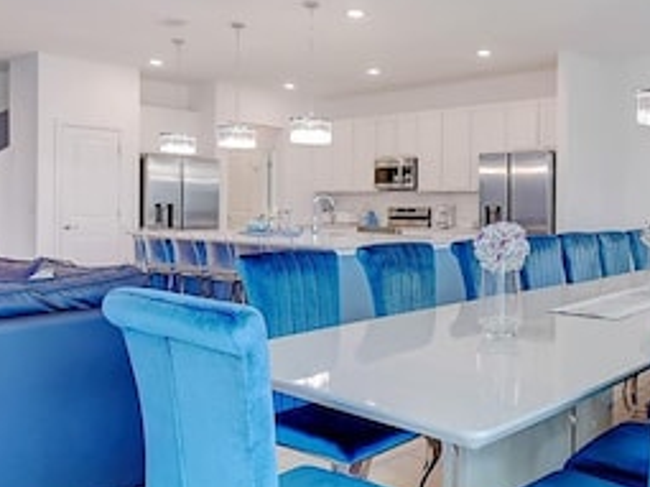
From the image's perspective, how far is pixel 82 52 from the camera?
708 cm

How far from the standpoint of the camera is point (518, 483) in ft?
6.40

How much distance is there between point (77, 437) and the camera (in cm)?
277

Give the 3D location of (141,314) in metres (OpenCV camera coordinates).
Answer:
(-0.33, 0.13, 1.45)

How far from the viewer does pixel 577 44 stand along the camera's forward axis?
18.8 ft

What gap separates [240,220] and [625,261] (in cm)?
618

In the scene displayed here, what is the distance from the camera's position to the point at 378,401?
4.93ft

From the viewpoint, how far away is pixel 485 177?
276 inches

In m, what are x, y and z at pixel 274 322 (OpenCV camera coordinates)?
(-0.15, 0.27, 2.51)

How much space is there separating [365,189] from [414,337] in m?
6.58

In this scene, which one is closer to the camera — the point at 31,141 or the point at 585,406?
the point at 585,406

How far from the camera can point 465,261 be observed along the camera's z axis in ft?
11.0

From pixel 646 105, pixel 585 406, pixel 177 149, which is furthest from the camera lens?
pixel 177 149

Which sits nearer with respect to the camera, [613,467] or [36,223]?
[613,467]

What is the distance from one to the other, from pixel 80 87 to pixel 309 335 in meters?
6.03

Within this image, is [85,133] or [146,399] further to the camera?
[85,133]

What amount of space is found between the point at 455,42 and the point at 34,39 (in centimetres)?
365

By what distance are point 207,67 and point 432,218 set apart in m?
2.90

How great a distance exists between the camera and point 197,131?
8788 millimetres

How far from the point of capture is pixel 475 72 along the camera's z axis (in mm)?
7251

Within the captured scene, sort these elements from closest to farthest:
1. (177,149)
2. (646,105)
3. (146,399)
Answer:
(146,399) → (646,105) → (177,149)

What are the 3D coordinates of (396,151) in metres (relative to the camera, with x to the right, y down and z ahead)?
(0.90, -1.10, 8.19)

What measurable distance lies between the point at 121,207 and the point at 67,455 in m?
5.35
